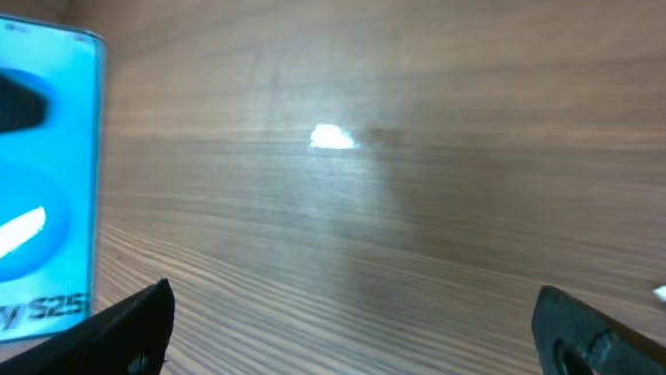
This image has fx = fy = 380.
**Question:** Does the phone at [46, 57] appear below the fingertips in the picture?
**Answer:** No.

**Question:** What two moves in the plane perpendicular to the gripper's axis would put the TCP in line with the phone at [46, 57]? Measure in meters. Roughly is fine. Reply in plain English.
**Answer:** The in-plane displacement from the gripper axis to the phone at [46, 57] amounts to 0.14m left and 0.05m up.

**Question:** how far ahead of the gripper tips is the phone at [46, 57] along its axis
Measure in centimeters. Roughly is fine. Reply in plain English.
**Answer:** In the pointing direction, the distance still to close between the jaws and the phone at [46, 57] is 10cm.

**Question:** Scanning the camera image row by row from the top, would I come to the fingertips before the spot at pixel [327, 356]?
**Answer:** Yes.

